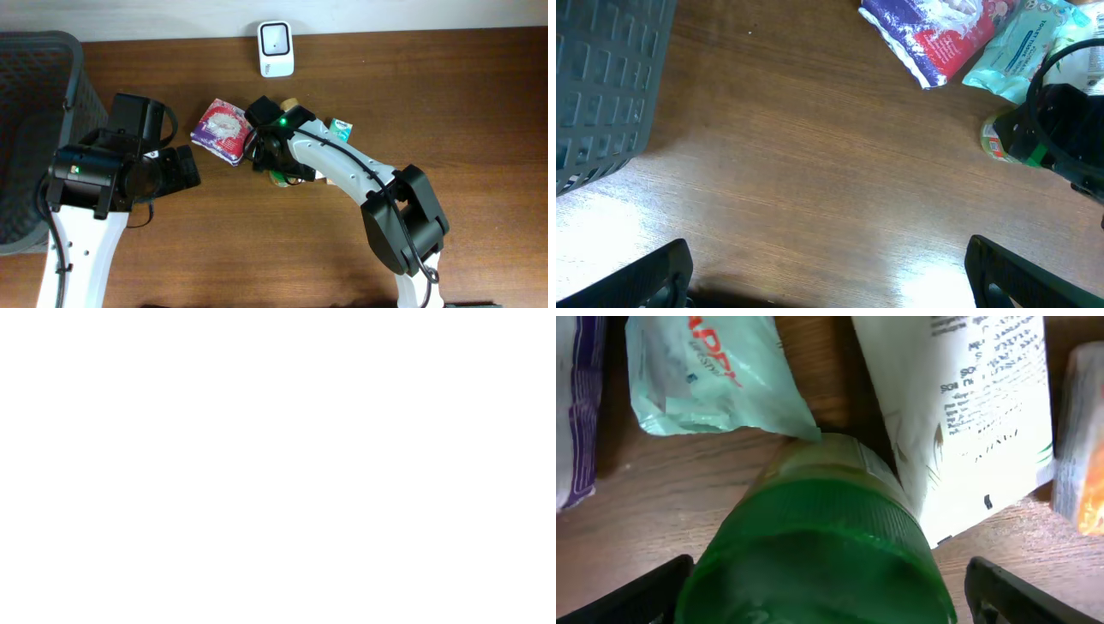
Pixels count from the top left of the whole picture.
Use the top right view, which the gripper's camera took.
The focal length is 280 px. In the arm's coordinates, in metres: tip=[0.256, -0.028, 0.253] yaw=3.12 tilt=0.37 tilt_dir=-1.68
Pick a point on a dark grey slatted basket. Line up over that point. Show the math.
Dark grey slatted basket: at (599, 85)
Spot straight below the gripper: (822, 163)
Gap right in the image ≈ -0.189 m
Gap up in the image ≈ 0.078 m
Image right, in the arm's axes = (cos(yaw), sin(yaw)) = (cos(3.12), sin(3.12)) = (-1.000, 0.022)
Image up, in the arm's axes = (-sin(yaw), cos(yaw)) = (-0.022, -1.000)
Move = gap right * image right + gap up * image up = -0.189 * (-1.000, 0.022) + 0.078 * (-0.022, -1.000) = (0.187, -0.082) m
Target = tip + move = (0.256, -0.028) + (0.187, -0.082) = (0.443, -0.110) m
Distance to move = sqrt(0.187^2 + (-0.082)^2) = 0.204 m
Lined up before moving (within 0.02 m)? 0.204 >= 0.02, so no
